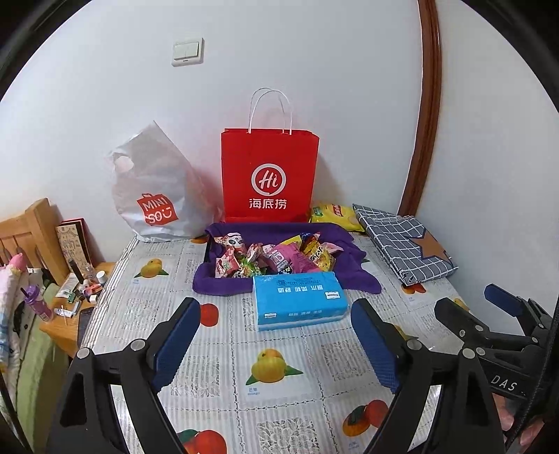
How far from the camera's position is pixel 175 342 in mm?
78

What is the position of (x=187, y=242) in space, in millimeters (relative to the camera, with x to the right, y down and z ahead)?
(-232, -1, 535)

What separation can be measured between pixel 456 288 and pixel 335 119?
661 millimetres

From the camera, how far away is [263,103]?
0.496 metres

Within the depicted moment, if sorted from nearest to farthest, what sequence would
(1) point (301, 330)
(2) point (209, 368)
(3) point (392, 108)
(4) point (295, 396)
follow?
(4) point (295, 396) < (2) point (209, 368) < (1) point (301, 330) < (3) point (392, 108)

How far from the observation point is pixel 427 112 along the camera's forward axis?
0.512 meters

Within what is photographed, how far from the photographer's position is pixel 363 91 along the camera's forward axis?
1.616ft

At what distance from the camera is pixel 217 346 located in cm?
31.6

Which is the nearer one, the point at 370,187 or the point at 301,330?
the point at 301,330

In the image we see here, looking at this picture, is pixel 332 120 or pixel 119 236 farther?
pixel 119 236

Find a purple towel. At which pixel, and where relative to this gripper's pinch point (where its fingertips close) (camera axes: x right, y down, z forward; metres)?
(353, 276), offset (0.162, 0.036, 0.296)

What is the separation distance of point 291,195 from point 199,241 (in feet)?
0.882

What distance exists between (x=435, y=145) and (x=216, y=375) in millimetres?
911

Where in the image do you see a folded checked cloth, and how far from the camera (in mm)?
(402,241), 584 mm

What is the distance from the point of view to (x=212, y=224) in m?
0.562

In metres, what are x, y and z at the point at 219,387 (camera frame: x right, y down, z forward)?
(-0.081, 0.209, 0.253)

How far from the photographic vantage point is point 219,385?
256mm

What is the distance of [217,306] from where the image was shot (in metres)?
0.385

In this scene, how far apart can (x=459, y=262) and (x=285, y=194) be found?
1.954ft

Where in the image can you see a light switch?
[188,51]
